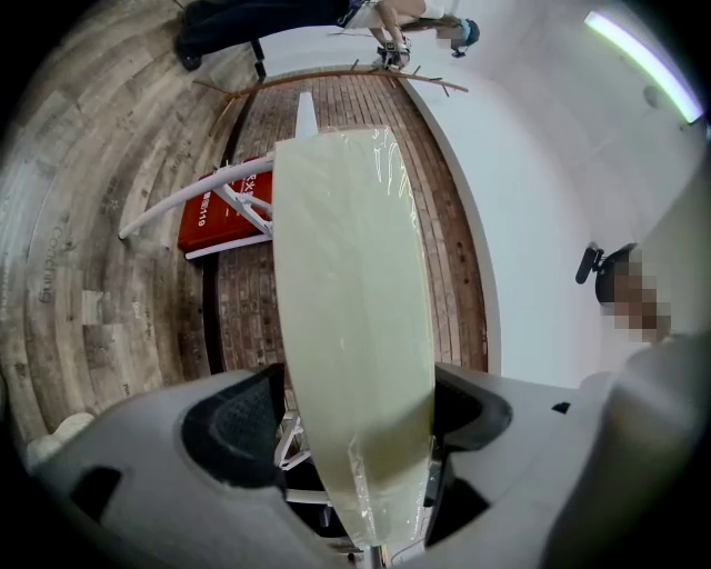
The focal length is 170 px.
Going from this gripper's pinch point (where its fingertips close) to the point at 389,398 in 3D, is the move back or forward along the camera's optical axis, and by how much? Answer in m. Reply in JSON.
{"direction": "back", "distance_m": 0.056}

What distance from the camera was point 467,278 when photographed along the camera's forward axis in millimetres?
761

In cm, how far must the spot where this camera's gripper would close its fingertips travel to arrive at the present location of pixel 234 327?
83.0

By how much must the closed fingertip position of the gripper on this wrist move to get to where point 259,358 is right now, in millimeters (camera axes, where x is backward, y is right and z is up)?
(-560, -446, -296)

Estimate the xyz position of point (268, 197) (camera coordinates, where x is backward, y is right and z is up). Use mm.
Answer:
(-573, -339, 335)

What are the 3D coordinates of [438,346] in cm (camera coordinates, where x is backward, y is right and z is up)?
(-71.8, 39.5, -30.2)

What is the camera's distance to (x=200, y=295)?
27.22 inches

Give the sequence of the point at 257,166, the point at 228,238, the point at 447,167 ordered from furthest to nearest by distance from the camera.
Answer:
1. the point at 447,167
2. the point at 228,238
3. the point at 257,166

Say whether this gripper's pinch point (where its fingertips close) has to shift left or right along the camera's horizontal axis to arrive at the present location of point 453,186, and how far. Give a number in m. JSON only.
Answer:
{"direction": "right", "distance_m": 0.578}

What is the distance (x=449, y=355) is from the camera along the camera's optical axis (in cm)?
71.2

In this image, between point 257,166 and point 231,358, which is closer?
point 257,166

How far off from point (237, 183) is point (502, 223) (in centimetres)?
126.4

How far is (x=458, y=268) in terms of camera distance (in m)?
0.767

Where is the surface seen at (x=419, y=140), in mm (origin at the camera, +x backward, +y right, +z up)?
(-872, 427, 941)

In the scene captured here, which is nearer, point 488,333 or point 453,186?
point 488,333

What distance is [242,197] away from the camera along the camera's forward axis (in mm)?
362

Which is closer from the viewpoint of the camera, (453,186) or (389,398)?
(389,398)

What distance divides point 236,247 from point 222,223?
0.398 ft

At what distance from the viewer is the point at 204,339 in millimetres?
660

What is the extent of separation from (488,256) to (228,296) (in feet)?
4.080

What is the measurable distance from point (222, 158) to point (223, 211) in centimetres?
69.0

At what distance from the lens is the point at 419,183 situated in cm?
82.4

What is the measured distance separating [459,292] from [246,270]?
1044 millimetres

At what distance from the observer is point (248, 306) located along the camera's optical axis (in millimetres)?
698

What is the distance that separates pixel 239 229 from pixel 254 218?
21.2 cm

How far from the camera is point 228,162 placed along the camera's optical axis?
83.0cm

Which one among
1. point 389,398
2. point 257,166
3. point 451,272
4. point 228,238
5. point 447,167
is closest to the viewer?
point 389,398
